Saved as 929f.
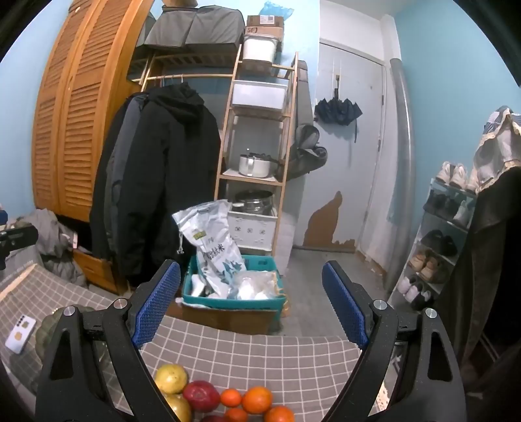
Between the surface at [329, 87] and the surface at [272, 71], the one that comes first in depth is the surface at [272, 71].
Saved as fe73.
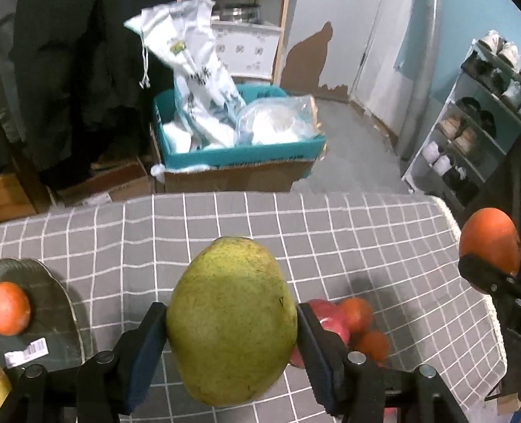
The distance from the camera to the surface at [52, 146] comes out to 0.39 meters.
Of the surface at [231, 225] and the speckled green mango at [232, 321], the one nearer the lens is the speckled green mango at [232, 321].
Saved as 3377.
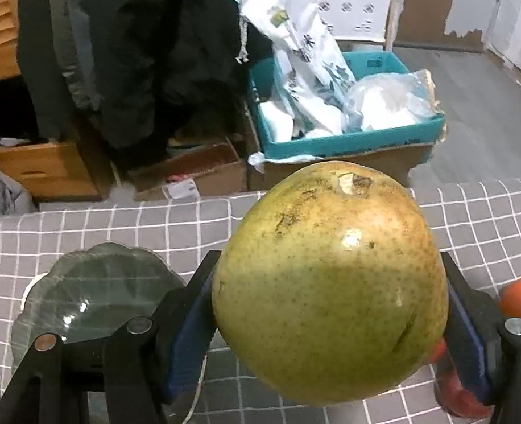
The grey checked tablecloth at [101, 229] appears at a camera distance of 0.43 meters.
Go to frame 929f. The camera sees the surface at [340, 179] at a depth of 1.64 meters.
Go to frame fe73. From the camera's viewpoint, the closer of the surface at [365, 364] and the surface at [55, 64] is the surface at [365, 364].
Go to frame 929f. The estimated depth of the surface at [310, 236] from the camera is 1.80 meters.
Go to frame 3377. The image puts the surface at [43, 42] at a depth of 0.50 meters.
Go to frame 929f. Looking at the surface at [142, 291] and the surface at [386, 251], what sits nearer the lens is the surface at [142, 291].
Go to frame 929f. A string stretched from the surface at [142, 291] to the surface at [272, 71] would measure 1.12 meters.
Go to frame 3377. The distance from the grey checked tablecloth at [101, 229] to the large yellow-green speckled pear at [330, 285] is 0.43 meters.
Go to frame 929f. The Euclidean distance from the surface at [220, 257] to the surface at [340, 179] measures 1.36 meters.
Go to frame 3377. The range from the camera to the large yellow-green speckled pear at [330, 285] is 0.07 meters.
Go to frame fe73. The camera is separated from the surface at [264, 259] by 0.11 meters.
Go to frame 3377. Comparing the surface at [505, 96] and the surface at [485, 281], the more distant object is the surface at [505, 96].
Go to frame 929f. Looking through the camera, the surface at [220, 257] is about 0.71 meters away.
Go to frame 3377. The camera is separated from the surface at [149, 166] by 0.87 meters.
